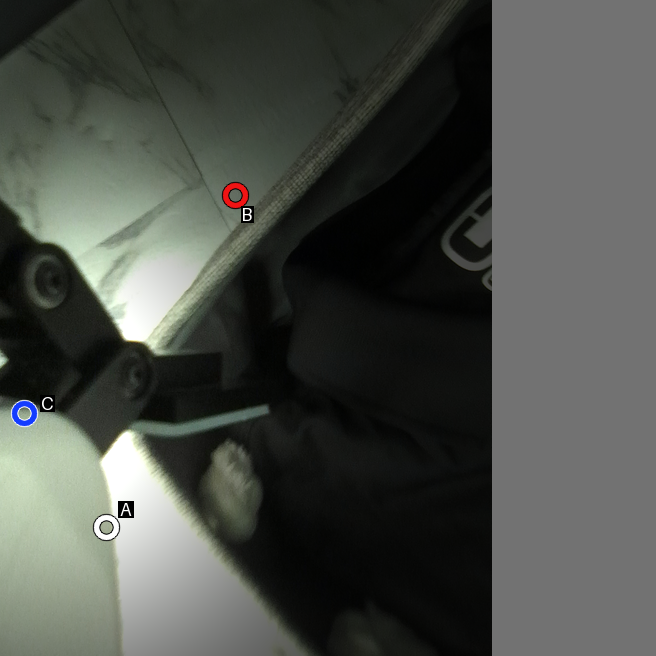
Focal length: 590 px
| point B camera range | 34.4 cm |
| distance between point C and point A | 1.8 cm |
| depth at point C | 7.2 cm |
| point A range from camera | 7.6 cm |
